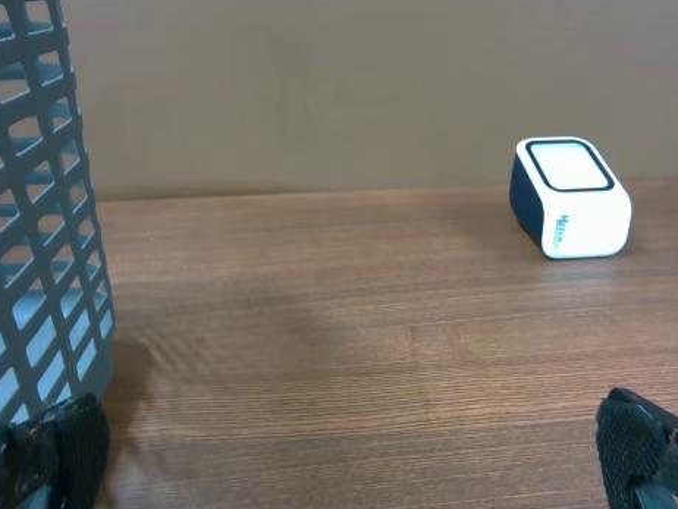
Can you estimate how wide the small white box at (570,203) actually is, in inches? 4.7
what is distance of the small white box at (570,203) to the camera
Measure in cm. 45.0
